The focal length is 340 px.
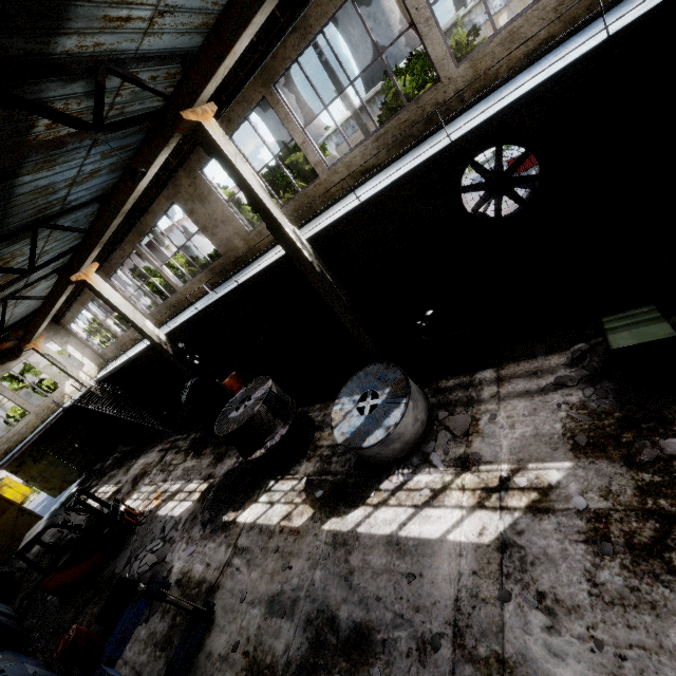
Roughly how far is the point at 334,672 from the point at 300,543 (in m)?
2.31

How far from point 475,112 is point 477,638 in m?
9.40

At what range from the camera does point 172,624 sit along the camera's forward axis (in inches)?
296

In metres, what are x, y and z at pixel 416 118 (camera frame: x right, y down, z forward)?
(2.04, -5.69, 8.78)

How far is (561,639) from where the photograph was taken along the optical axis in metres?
3.75

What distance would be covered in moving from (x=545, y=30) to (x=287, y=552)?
12.1m

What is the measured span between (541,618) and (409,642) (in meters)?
1.76

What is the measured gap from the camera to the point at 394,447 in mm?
6695

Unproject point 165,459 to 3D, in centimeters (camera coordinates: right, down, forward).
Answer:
(-778, 550, 1523)

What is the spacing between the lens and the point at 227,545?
328 inches

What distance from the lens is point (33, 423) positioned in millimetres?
20688

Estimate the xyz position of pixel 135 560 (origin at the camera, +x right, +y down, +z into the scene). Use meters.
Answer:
(-5.98, 6.57, 9.99)

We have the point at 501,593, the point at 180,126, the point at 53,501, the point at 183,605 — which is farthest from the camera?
the point at 53,501

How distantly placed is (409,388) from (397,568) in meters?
3.05

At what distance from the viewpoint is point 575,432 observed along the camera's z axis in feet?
17.3

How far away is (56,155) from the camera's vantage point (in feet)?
29.6

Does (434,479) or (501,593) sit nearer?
(501,593)

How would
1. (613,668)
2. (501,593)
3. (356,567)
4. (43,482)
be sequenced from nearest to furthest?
(613,668) → (501,593) → (356,567) → (43,482)

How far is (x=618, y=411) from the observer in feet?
16.8

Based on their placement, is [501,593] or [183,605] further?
[183,605]

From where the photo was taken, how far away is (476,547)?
16.2ft

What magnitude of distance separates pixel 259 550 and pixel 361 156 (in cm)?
1056

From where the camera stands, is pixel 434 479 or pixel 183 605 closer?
pixel 434 479
